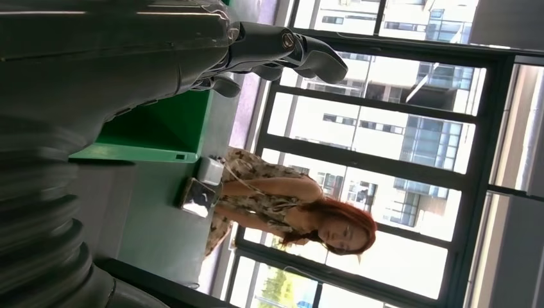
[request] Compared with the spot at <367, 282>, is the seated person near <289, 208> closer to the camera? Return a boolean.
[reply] True
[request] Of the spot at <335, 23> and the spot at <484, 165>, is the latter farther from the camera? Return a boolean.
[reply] False
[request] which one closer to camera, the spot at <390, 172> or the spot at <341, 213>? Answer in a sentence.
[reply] Of the spot at <390, 172> and the spot at <341, 213>, the camera is closer to the spot at <341, 213>.
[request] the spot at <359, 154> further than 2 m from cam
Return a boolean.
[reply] True
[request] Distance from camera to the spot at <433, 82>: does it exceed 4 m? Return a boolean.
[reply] False
